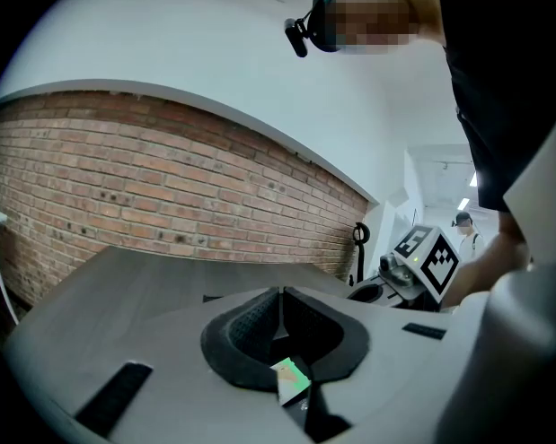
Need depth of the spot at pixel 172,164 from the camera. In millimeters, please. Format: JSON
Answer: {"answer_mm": 466}
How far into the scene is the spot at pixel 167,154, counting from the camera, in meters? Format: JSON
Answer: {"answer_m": 0.448}
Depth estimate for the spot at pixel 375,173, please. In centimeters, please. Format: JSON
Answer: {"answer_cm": 103.4}
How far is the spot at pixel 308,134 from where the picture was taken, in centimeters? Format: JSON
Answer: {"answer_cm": 61.9}
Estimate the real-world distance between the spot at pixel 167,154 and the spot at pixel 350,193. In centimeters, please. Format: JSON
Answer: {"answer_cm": 128.7}
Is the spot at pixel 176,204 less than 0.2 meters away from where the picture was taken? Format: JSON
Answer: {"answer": false}
